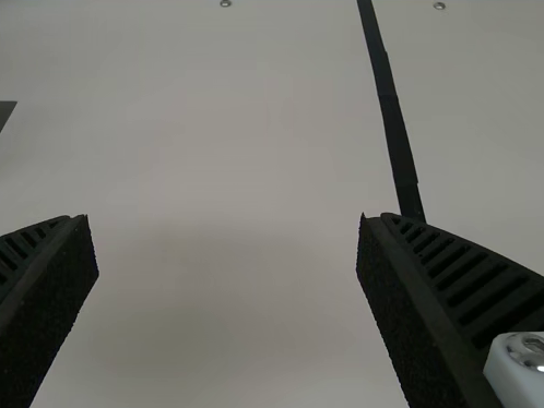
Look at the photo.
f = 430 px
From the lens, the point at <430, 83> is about 0.426 m away.
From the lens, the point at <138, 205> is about 0.318 m away.
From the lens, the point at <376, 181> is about 0.348 m away.
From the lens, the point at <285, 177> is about 0.344 m away.
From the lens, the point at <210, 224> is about 0.313 m away.
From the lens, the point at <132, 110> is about 0.377 m away.
